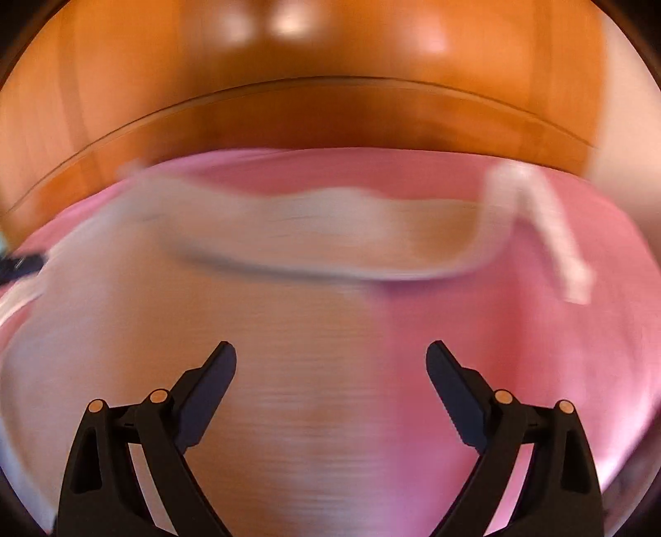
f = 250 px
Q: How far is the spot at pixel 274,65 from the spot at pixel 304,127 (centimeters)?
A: Looks like 15.1 centimetres.
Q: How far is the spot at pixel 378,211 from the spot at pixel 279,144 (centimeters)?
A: Looks like 35.4 centimetres.
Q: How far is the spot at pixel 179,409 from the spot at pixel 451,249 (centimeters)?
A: Looks like 20.3 centimetres.
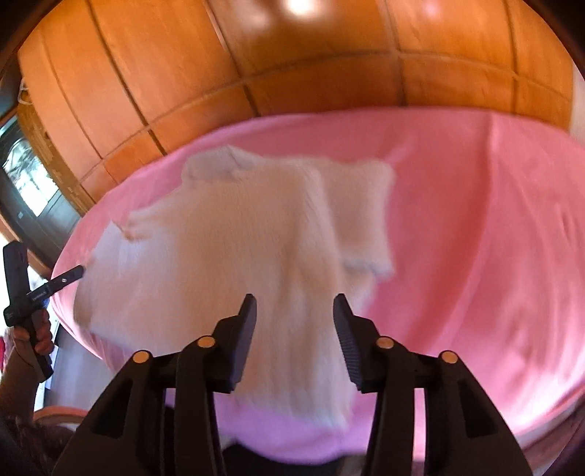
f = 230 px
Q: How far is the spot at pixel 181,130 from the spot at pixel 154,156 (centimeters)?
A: Looks like 16.5 centimetres.
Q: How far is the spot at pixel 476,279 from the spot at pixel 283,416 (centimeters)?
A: Looks like 20.7 centimetres.
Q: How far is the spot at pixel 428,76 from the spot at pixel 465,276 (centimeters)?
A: Looks like 47.3 centimetres.
